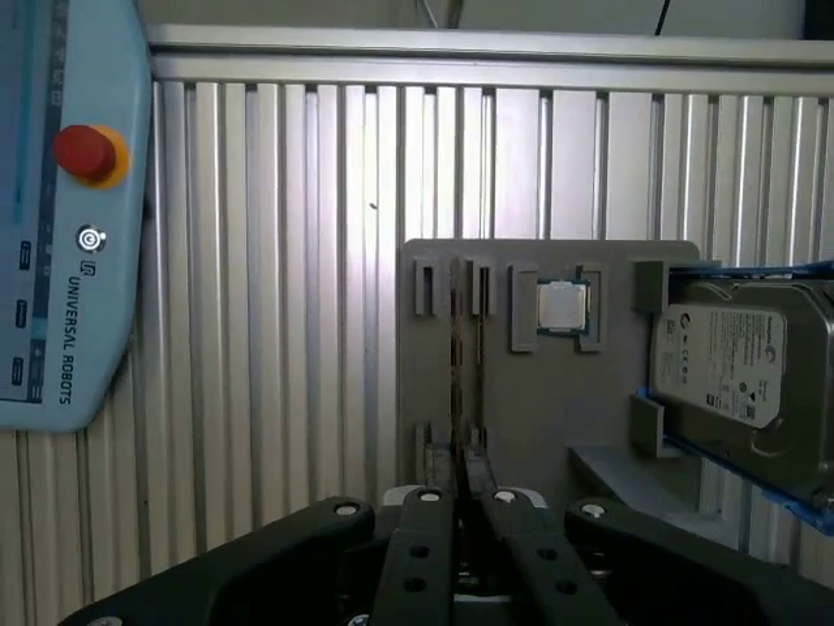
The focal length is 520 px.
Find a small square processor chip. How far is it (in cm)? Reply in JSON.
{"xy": [560, 307], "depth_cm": 34.3}
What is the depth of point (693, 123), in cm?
35.4
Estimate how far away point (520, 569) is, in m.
0.083
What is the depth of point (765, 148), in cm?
35.9
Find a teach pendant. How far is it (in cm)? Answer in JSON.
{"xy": [65, 261], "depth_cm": 31.2}
